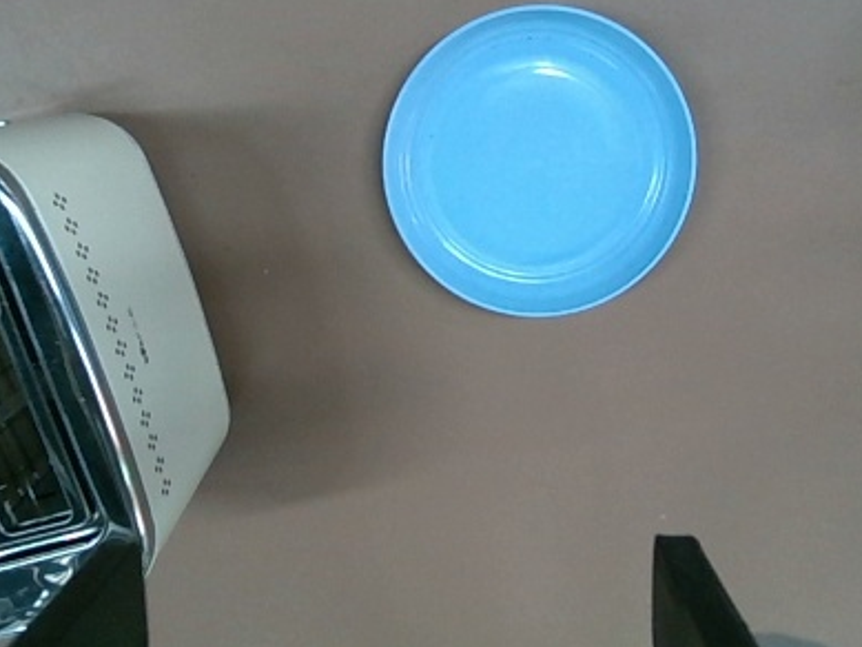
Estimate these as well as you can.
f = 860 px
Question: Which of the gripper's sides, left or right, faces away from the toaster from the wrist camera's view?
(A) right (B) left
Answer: A

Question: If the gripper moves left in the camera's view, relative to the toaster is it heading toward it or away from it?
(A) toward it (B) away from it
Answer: A

